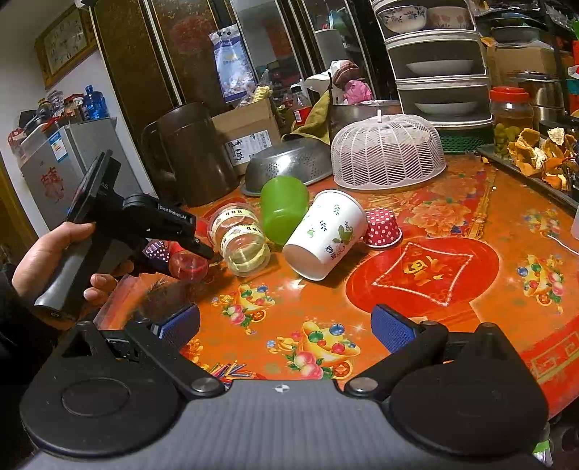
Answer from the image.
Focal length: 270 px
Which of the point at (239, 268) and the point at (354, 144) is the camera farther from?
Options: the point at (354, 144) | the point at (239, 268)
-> the point at (354, 144)
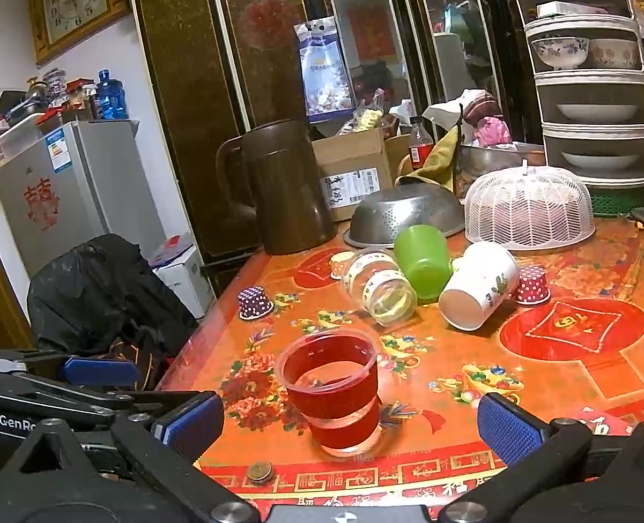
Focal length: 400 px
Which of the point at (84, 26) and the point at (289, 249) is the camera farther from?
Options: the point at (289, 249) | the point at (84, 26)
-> the point at (84, 26)
